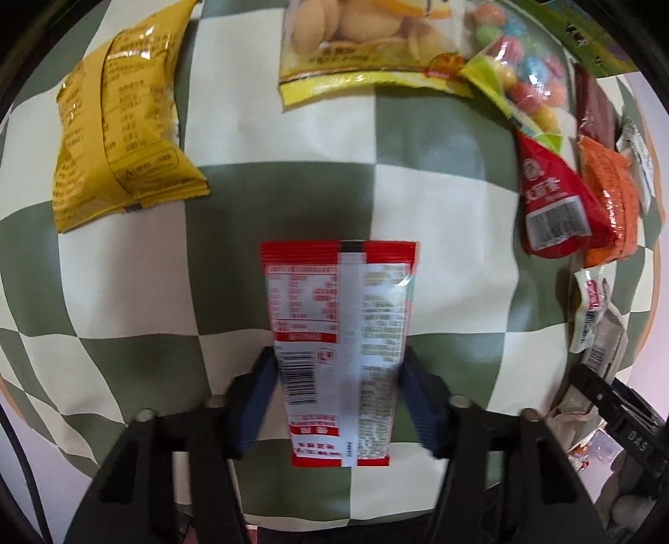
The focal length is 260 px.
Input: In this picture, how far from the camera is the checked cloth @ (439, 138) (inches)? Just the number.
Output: 4.1
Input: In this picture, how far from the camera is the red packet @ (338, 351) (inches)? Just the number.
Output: 4.0
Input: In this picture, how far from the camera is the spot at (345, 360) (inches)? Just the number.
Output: 4.1
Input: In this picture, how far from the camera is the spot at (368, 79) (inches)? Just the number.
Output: 3.4
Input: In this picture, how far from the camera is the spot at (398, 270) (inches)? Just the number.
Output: 3.6
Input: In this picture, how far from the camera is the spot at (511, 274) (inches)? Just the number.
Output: 4.8
